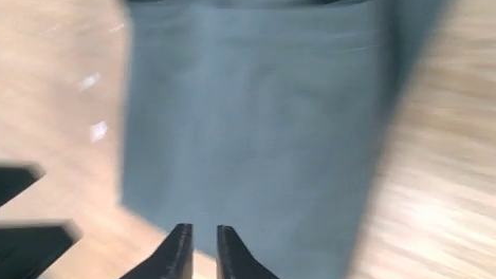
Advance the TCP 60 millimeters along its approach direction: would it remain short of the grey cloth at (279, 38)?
Yep.
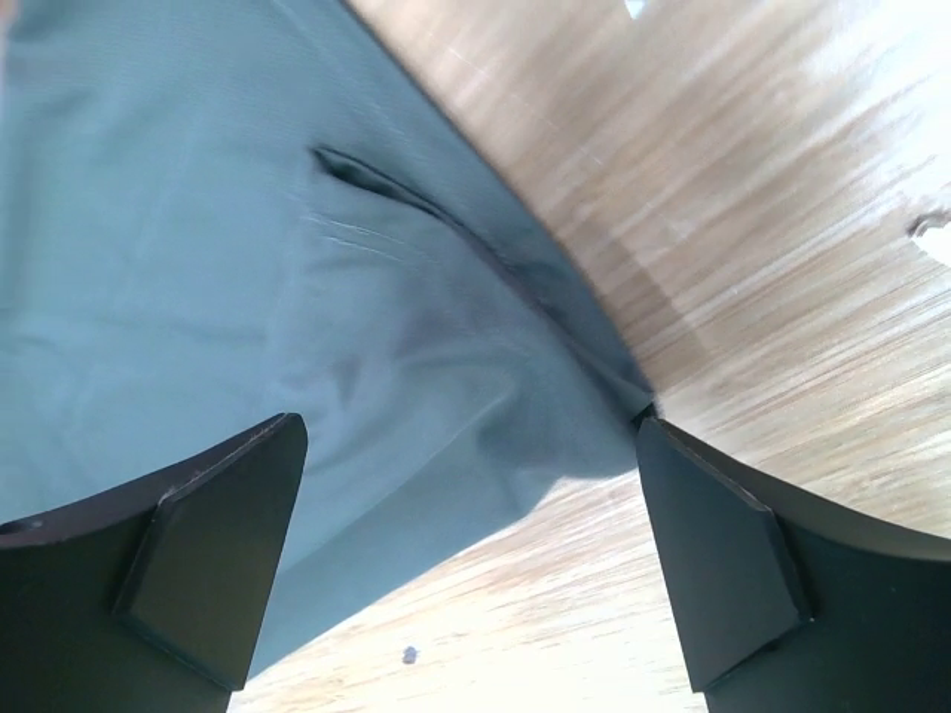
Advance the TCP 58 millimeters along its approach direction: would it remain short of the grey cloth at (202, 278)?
Yep.
